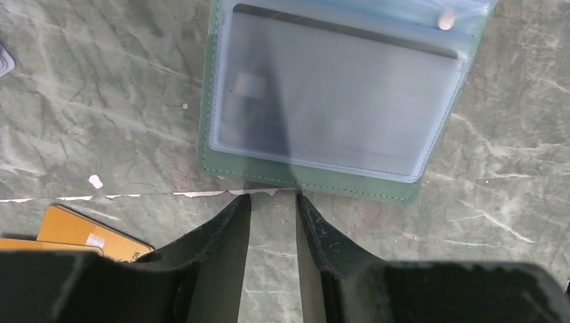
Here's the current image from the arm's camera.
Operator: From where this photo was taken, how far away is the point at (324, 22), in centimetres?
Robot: 11.1 centimetres
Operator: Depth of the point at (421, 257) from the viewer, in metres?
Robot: 0.168 metres
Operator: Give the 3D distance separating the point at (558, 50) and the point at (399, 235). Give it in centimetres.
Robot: 10.6 centimetres
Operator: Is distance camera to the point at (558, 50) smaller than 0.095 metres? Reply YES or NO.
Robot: NO
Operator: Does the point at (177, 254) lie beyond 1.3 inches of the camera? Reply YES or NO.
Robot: YES
